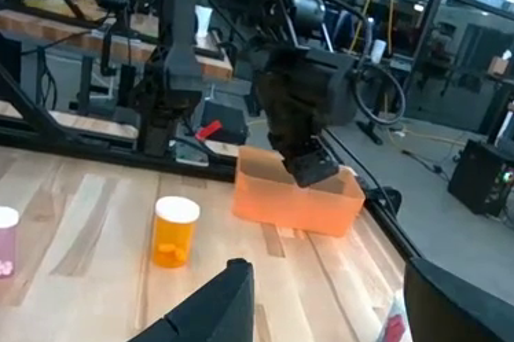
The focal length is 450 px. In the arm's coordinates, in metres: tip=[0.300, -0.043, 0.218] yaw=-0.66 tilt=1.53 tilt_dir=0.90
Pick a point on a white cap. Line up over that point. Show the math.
White cap: pixel (179, 209)
Where the gripper would land: below the image
Gap right in the image ≈ -0.095 m
Gap up in the image ≈ 0.335 m
Image right, in the arm's axes = (cos(yaw), sin(yaw)) = (cos(-0.66), sin(-0.66)) = (0.790, -0.613)
Image up, in the arm's axes = (-sin(yaw), cos(yaw)) = (0.613, 0.790)
Move = gap right * image right + gap up * image up = -0.095 * (0.790, -0.613) + 0.335 * (0.613, 0.790) = (0.130, 0.323) m
Target = tip + move = (0.300, -0.043) + (0.130, 0.323) = (0.430, 0.280) m
Length of the move = sqrt(0.130^2 + 0.323^2) = 0.348 m
Lined up before the move (within 0.02 m)? 0.348 >= 0.02, so no
